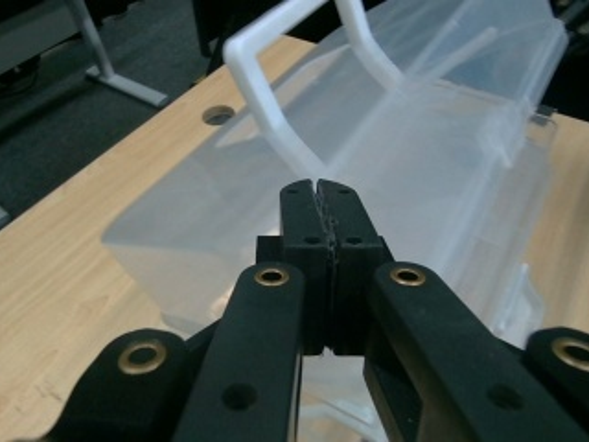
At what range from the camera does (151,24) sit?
2217mm

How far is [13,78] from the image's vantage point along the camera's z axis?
1.847 metres

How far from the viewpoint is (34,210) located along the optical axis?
19.25 inches

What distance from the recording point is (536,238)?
43.8cm

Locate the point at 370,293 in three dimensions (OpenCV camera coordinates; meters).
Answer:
(0.015, 0.014, 0.079)

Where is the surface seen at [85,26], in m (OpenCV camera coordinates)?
(-0.875, -0.814, 1.641)

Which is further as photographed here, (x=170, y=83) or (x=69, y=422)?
(x=170, y=83)

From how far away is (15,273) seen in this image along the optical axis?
432mm

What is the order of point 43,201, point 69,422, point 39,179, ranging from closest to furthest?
point 69,422, point 43,201, point 39,179

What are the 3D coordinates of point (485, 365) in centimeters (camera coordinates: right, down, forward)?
(2.6, 2.0, 5.5)

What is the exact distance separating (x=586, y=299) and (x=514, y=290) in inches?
6.39

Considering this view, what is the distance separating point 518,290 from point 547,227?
20.0 centimetres

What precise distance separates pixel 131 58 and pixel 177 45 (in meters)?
0.243

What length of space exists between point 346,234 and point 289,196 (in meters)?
0.029

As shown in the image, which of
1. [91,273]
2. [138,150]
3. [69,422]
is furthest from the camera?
[138,150]

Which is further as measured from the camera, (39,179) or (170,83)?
(170,83)

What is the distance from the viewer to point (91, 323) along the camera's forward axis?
393 mm

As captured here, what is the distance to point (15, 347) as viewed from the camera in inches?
14.96

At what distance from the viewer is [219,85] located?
644 millimetres

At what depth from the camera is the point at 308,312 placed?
0.088 meters

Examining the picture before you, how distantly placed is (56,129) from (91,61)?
0.524 metres

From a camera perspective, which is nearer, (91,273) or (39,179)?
(91,273)

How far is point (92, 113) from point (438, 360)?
1949mm
